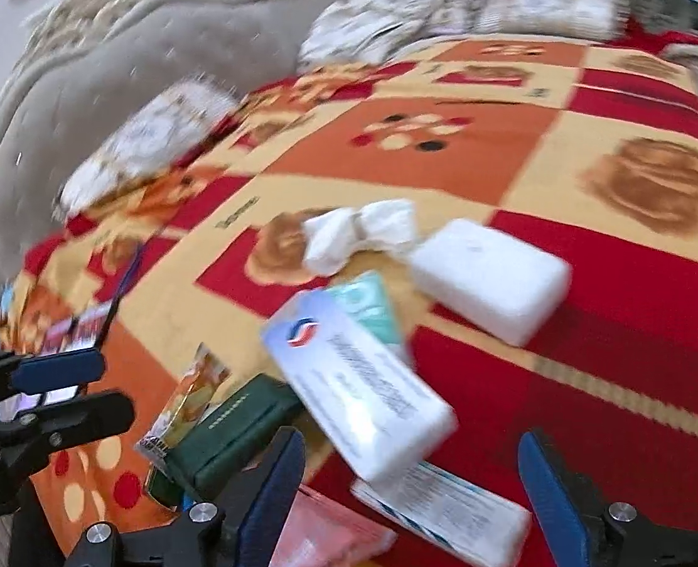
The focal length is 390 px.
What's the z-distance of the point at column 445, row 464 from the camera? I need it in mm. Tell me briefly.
The point at column 445, row 464 sits 172 millimeters from the camera.
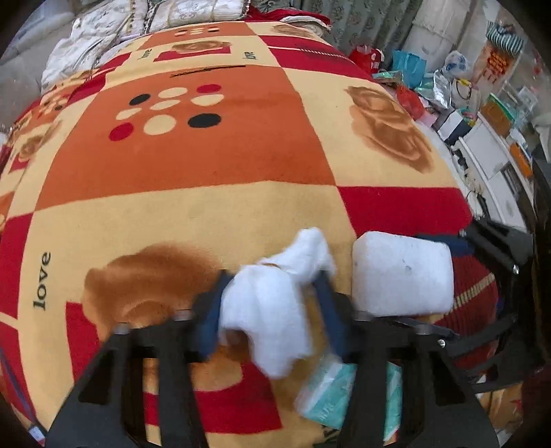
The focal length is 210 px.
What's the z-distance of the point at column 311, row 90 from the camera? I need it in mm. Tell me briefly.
The point at column 311, row 90 sits 255 millimeters from the camera.
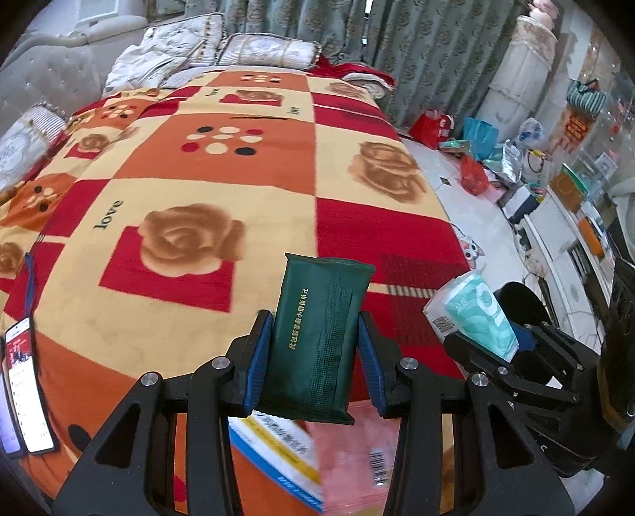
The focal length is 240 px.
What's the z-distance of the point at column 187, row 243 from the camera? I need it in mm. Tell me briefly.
The point at column 187, row 243 sits 241 millimeters from the camera.
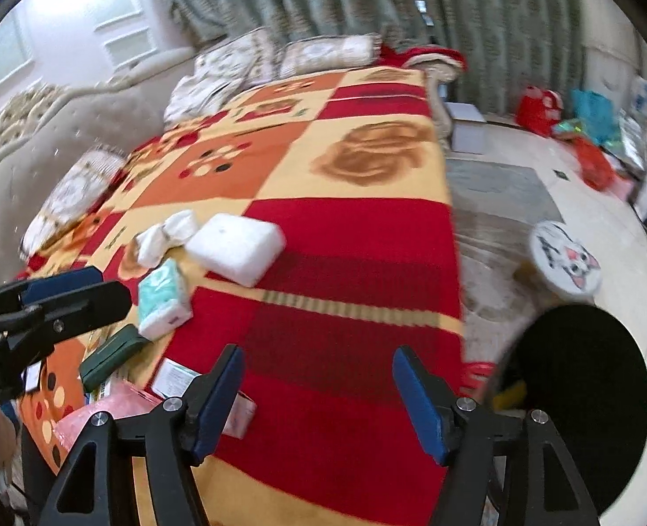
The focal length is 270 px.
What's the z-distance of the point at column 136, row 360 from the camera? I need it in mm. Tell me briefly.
The point at column 136, row 360 sits 202 millimeters from the camera.
